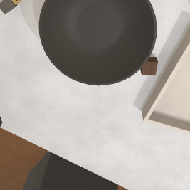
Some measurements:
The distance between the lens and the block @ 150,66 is 33 cm.
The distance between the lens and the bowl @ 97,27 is 31 cm.
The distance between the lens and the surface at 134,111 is 40 cm.
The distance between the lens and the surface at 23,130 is 45 cm.
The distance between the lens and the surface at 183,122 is 40 cm.
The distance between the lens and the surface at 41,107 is 41 cm.
